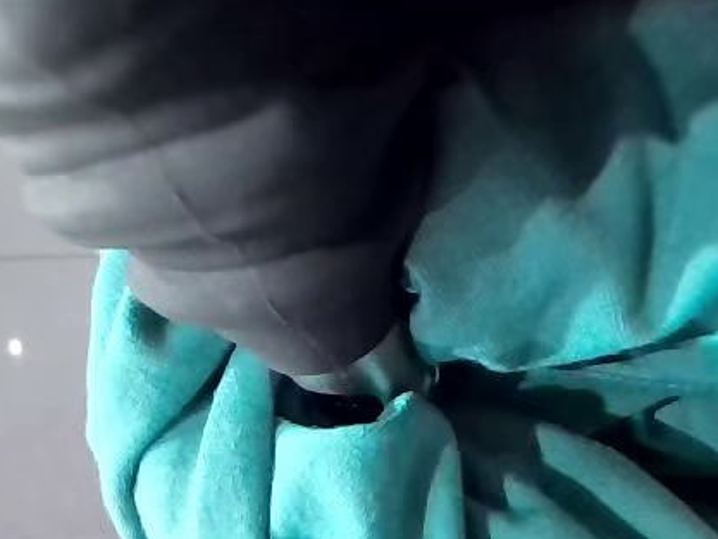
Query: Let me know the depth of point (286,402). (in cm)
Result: Approximately 8.5 cm
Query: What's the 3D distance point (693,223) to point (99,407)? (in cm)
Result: Approximately 9.2 cm
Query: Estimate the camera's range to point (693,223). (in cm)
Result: Approximately 6.3 cm
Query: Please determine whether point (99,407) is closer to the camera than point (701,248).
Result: No
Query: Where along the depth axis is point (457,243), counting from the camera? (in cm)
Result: Approximately 6.9 cm
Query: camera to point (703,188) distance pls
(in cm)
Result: Approximately 6.2 cm
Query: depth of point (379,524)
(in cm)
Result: Approximately 6.4 cm
